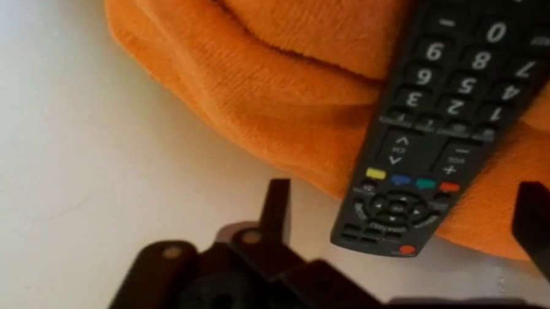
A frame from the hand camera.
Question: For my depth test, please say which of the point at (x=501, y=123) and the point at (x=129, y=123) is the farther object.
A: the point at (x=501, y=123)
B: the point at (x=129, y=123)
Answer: B

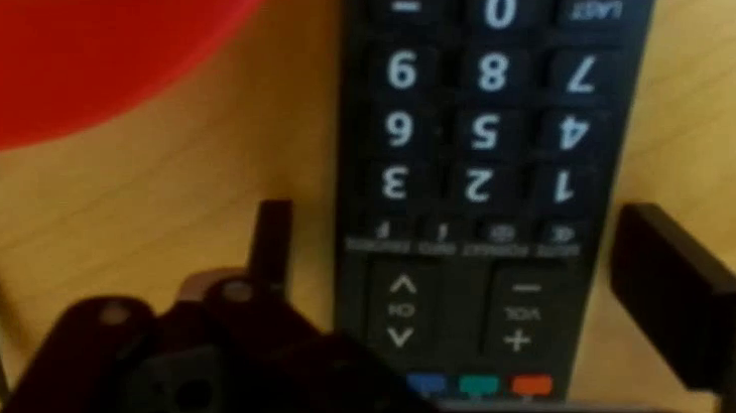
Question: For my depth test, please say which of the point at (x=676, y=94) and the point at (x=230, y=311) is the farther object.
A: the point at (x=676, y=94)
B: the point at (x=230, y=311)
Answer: A

